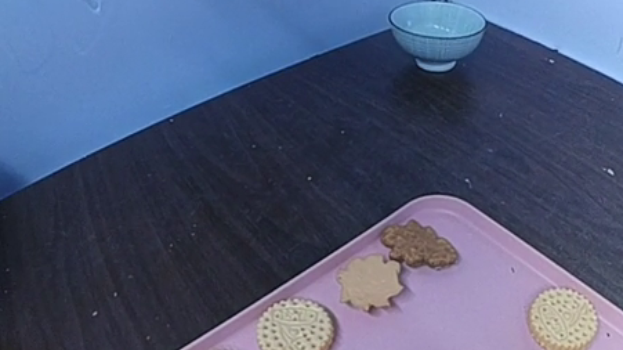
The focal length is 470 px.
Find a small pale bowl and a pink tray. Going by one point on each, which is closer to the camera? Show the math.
Small pale bowl: pixel (444, 39), depth ≈ 47.5 cm
Pink tray: pixel (453, 339), depth ≈ 27.7 cm
Comparison: 27.7 < 47.5
Answer: pink tray
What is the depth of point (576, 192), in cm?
37.6
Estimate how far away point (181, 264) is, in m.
0.332
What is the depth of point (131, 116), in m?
0.512
